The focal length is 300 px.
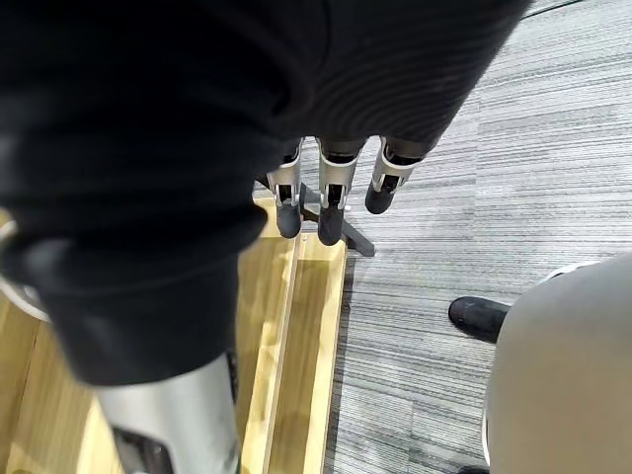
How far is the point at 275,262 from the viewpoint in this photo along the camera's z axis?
383mm

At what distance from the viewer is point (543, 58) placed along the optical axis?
0.532 meters

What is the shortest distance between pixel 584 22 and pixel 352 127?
2.488 feet

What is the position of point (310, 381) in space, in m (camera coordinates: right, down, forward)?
(0.006, 0.222, 0.505)

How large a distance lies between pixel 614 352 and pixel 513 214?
1.462ft

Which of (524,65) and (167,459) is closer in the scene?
(167,459)

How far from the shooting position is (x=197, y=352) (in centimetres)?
6.0

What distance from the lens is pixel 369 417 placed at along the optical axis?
1.779 feet

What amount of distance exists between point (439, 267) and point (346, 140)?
1.675 ft

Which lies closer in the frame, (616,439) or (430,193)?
(616,439)

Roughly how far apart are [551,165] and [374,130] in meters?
0.585

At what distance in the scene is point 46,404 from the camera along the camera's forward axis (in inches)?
11.46

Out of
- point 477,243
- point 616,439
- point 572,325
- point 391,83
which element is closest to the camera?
point 391,83

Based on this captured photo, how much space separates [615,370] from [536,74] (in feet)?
2.038

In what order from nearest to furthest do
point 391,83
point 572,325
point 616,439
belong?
point 391,83
point 616,439
point 572,325

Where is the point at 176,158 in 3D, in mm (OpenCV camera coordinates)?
(-20, -14, 45)

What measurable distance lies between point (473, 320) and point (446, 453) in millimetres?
219

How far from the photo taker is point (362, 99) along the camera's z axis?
0.213ft

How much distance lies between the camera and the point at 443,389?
1.634 ft

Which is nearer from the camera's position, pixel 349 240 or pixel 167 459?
pixel 167 459

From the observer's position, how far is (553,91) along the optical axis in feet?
1.689

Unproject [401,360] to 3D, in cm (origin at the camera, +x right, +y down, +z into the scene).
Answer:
(17.0, 19.9, 53.7)

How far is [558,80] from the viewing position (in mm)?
514
